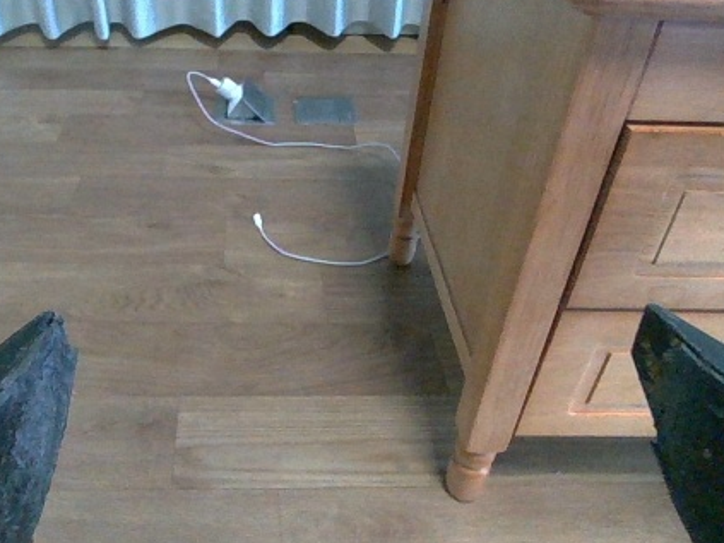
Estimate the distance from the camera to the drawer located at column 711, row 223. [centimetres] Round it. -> About 45 cm
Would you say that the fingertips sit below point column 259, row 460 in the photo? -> No
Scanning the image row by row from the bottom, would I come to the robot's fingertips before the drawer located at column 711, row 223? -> Yes
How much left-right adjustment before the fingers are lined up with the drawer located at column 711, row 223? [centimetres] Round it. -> 28 cm to the right
